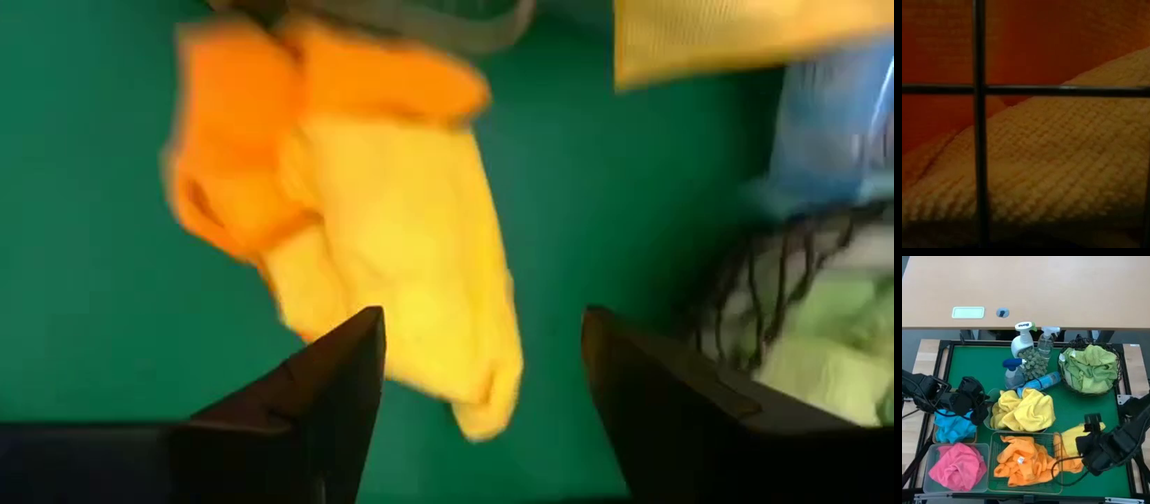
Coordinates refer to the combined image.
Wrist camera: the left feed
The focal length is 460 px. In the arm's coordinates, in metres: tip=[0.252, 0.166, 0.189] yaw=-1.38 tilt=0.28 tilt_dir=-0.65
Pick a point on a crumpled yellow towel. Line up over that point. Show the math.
Crumpled yellow towel: at (405, 240)
Spot straight below the gripper: (406, 238)
Offset right in the picture ≈ 0.000 m
Offset up in the picture ≈ -0.001 m
Picture right, in the arm's axes = (cos(yaw), sin(yaw)) = (cos(-1.38), sin(-1.38)) = (0.190, -0.982)
Picture up, in the arm's axes = (-sin(yaw), cos(yaw)) = (0.982, 0.190)
Move = offset right × picture right + offset up × picture up = 0.000 × (0.190, -0.982) + (-0.001) × (0.982, 0.190) = (-0.001, 0.000) m
Goal = tip + move = (0.252, 0.166) + (-0.001, 0.000) = (0.251, 0.166) m
Distance to move = √((-0.001)² + 0.000²) = 0.001 m
Already lined up (within 0.02 m)? 0.001 < 0.02, so yes
